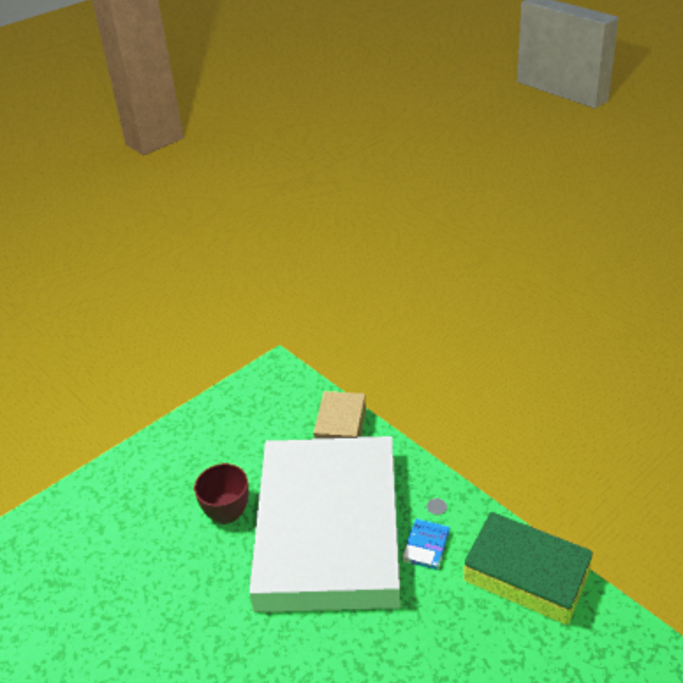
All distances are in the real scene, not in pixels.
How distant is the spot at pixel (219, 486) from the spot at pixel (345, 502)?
6.0 inches.
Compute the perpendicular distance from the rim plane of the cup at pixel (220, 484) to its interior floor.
1.6 inches.
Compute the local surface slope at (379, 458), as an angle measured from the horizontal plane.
0 deg.
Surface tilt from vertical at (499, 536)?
90 deg.
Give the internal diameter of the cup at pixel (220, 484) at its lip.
2.2 inches.
